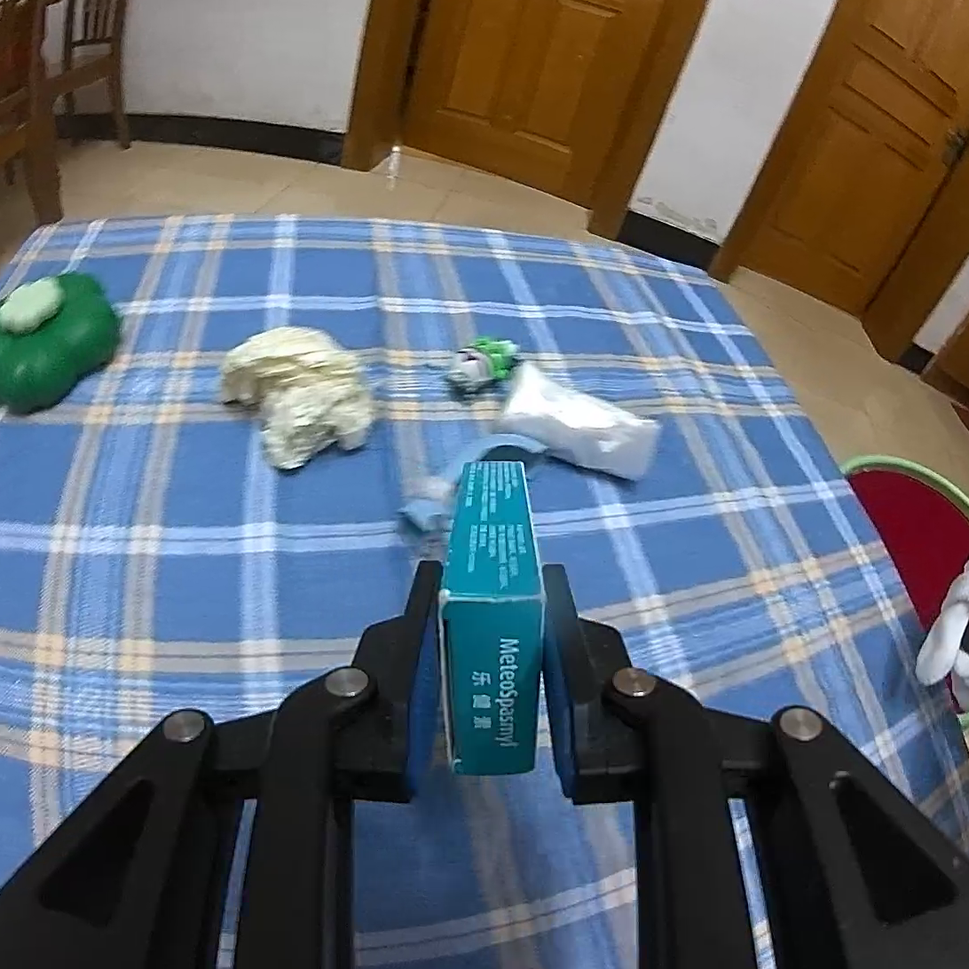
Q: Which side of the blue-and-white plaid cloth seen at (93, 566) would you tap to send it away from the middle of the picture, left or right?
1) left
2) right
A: 2)
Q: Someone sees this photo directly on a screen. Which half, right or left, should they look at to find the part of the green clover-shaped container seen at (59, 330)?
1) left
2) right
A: 1)
